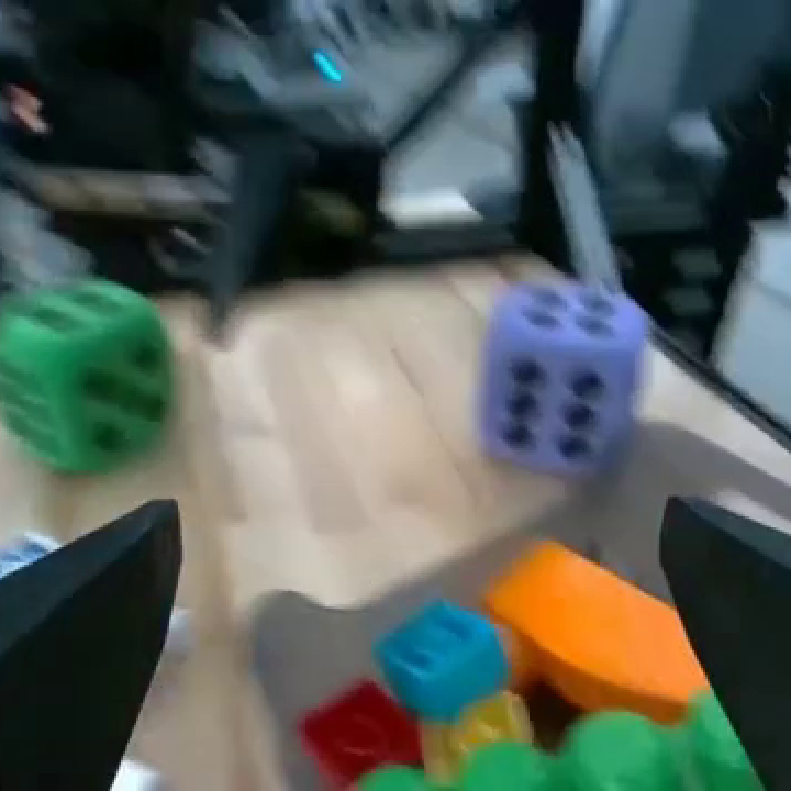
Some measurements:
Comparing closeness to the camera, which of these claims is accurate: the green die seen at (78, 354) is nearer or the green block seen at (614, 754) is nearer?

The green block is nearer.

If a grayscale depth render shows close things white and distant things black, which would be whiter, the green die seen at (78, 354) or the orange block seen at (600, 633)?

The orange block.

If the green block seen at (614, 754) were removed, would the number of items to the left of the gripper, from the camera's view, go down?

No.

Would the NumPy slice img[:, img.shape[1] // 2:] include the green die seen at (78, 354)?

No.

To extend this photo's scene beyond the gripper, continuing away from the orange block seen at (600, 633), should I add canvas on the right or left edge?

Left.

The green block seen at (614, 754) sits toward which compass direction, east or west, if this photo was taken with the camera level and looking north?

East.

